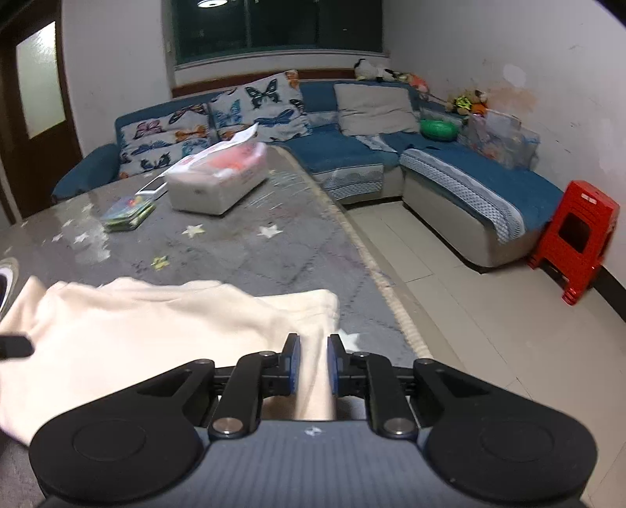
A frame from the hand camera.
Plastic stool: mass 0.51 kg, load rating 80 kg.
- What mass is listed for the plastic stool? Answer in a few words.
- 0.51 kg
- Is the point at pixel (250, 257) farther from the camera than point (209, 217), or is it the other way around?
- Point (209, 217)
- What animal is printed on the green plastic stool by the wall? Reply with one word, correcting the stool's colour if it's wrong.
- Red
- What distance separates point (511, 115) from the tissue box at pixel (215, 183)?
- 1.926 meters
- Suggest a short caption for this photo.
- Gripper facing cream fabric in a living room
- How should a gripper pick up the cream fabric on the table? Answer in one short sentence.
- Pinch a raised fold gently and lift it slowly so it doesn't drag other things along.
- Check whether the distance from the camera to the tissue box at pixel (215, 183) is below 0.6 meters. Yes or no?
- Yes
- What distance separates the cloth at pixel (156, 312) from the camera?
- 0.182 meters
